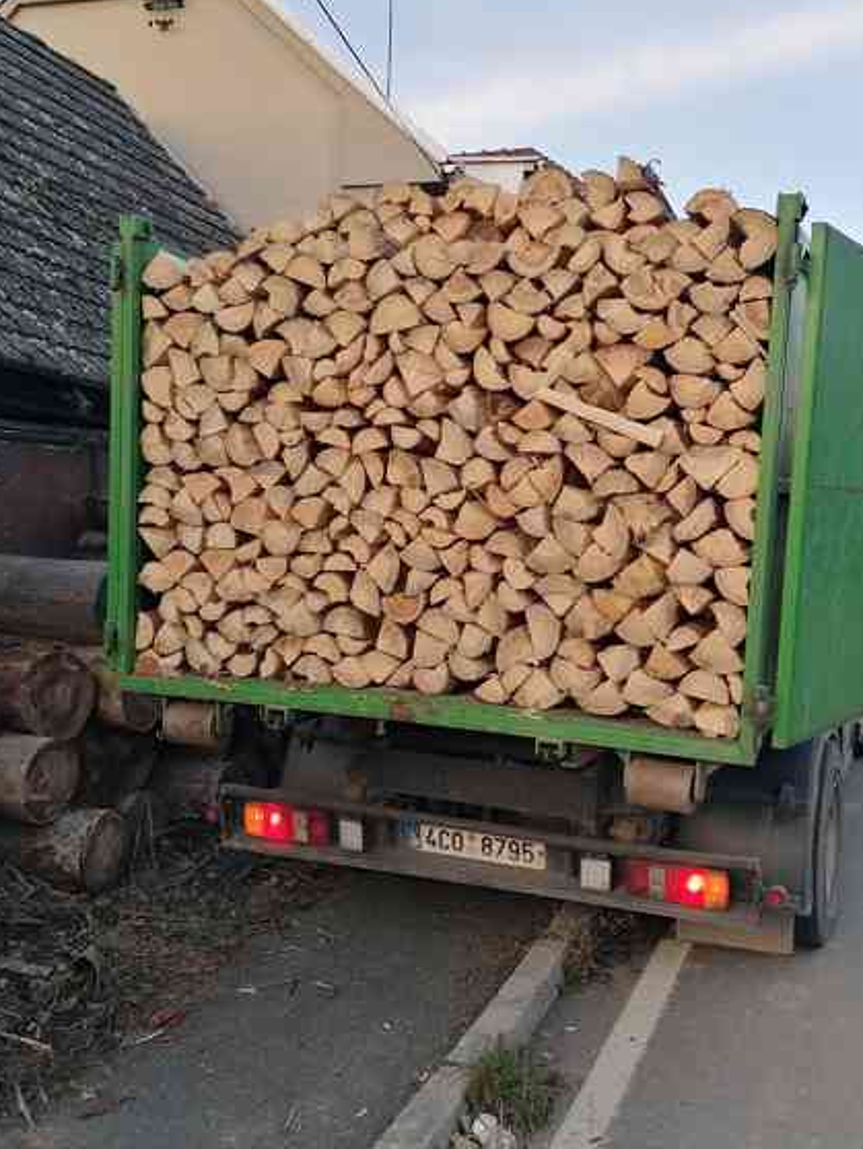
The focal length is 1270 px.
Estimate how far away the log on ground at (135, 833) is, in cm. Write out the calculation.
Endpoints: (134, 789), (146, 862)
True size ≈ 32.5 cm
Size in pixels = √((146 − 134)² + (862 − 789)²) = 74 px
Depth = focal length × true size / size in pixels = 1270 × 32.5 / 74 = 557.8 cm
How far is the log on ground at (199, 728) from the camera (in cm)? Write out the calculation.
Endpoints: (160, 725), (231, 725)
True size ≈ 27.5 cm
Size in pixels = 231 − 160 = 71 px
Depth = focal length × true size / size in pixels = 1270 × 27.5 / 71 = 491.9 cm
